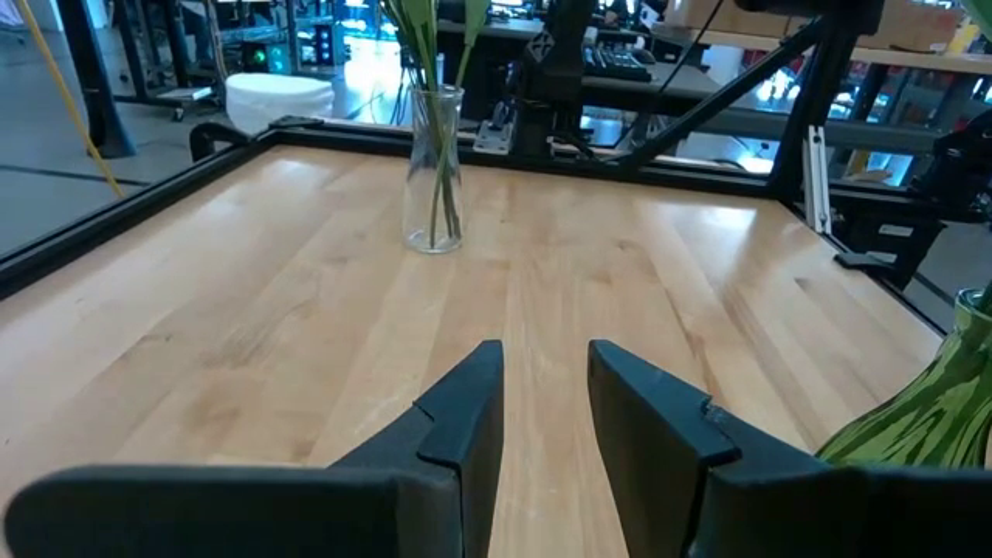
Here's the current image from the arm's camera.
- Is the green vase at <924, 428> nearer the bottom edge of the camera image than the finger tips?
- yes
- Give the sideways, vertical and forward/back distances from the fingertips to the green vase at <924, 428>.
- right by 17.1 centimeters / down by 7.5 centimeters / forward by 8.3 centimeters
